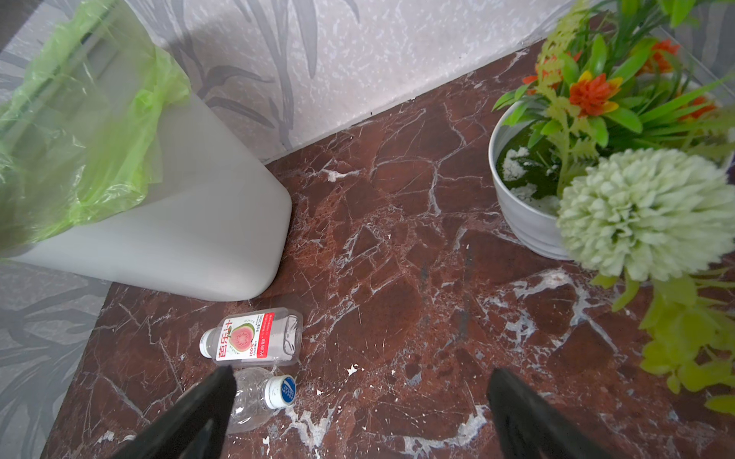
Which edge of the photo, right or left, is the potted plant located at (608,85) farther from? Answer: left
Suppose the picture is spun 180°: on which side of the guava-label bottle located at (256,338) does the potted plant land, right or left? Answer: left
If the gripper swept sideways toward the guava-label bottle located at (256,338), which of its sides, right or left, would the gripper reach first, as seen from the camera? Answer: right
